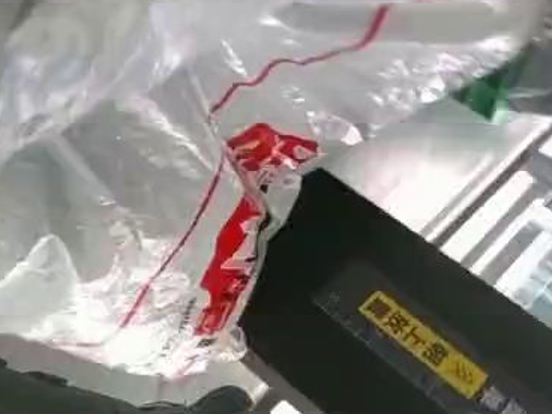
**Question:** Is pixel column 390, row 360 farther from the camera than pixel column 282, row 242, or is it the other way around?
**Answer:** pixel column 282, row 242

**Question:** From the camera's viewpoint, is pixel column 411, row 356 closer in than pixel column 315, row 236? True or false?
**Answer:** true

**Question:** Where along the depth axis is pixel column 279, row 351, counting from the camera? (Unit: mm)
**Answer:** 410 mm

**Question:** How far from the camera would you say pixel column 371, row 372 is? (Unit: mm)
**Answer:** 394 mm

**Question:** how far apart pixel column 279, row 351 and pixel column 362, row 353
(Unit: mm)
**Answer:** 53 mm

